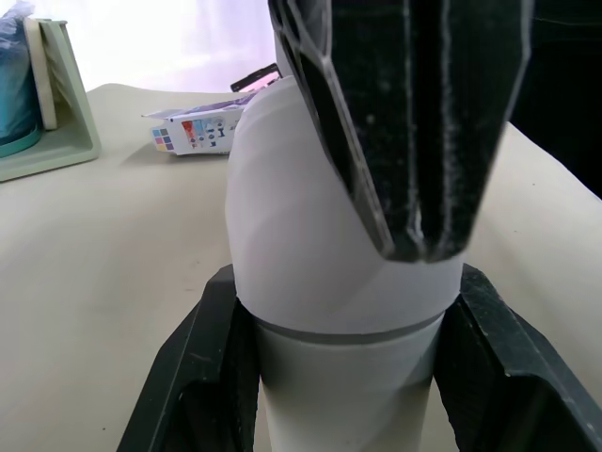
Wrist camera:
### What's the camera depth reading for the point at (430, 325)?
63 mm

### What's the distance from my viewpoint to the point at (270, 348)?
68 mm

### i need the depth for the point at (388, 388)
66 mm

